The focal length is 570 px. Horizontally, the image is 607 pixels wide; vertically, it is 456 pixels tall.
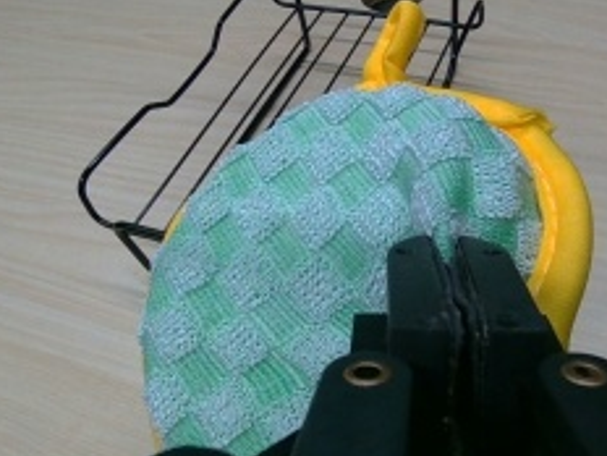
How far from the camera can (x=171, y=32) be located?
17.89 inches

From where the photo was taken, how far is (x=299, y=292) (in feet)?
0.40

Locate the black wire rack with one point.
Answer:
(234, 93)

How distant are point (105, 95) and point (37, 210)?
0.334 feet

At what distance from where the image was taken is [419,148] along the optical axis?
125 millimetres

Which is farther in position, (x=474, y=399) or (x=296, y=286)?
(x=296, y=286)

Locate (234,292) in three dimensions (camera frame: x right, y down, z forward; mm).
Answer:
(-15, 14, 131)

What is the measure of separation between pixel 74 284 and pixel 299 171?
0.22 meters

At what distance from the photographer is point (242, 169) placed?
0.15 meters

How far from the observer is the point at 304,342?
0.385ft

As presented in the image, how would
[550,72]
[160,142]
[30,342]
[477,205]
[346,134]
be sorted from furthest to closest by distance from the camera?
[160,142]
[550,72]
[30,342]
[346,134]
[477,205]

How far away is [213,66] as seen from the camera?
417 millimetres

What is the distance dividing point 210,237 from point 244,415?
1.74 inches

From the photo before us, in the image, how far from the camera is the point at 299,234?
12.7cm

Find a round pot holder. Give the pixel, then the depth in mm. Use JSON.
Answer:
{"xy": [325, 260], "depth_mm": 121}

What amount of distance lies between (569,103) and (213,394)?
28.9 centimetres

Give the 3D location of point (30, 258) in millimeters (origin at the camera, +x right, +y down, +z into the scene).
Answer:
(-148, 17, 339)

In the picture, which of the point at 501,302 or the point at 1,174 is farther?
the point at 1,174

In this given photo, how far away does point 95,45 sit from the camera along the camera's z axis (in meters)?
0.46
